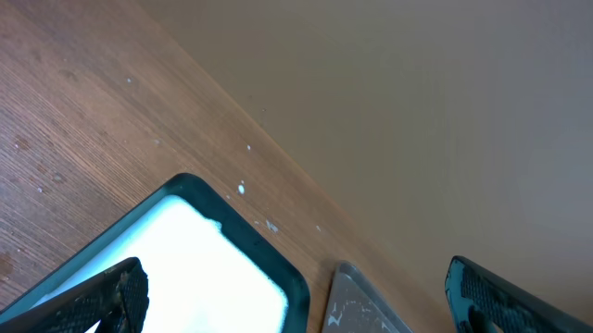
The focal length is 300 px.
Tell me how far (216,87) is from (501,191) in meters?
0.60

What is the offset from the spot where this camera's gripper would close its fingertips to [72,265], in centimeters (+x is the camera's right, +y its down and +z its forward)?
(-15.0, 3.3, 10.5)

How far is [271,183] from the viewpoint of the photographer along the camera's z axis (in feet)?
1.64

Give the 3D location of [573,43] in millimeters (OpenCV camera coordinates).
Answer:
(438, -196, 473)

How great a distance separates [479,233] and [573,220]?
17.4cm

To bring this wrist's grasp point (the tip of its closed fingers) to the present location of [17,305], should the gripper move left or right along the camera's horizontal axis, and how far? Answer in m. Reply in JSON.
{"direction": "left", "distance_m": 0.160}

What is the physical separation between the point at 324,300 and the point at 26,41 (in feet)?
1.48

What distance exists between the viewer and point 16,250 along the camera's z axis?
7.49 inches

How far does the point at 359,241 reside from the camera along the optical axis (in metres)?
0.62

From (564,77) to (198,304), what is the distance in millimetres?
642

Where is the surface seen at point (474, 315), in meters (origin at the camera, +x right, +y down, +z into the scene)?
(0.048, 0.040, 0.081)

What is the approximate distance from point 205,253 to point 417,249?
548 mm

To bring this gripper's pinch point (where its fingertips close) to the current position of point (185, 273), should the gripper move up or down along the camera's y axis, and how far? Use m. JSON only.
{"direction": "down", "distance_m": 0.058}

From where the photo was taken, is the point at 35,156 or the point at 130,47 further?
the point at 130,47

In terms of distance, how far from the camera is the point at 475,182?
601mm

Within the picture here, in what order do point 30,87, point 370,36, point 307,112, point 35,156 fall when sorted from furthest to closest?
1. point 307,112
2. point 370,36
3. point 30,87
4. point 35,156

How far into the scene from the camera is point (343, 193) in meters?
0.65

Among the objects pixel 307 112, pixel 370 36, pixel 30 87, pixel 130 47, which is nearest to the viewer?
pixel 30 87

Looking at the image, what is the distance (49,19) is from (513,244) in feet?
2.90

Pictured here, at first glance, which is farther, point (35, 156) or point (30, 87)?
point (30, 87)

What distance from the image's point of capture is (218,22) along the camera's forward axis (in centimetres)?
54.6

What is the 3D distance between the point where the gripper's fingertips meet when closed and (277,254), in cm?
23.8

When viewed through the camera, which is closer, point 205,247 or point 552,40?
point 205,247

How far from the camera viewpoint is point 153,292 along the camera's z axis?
0.23 m

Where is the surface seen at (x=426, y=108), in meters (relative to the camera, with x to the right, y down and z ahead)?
(0.240, -0.109, 0.557)

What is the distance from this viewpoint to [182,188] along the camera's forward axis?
0.30 m

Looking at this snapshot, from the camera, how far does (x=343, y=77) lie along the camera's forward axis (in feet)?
1.82
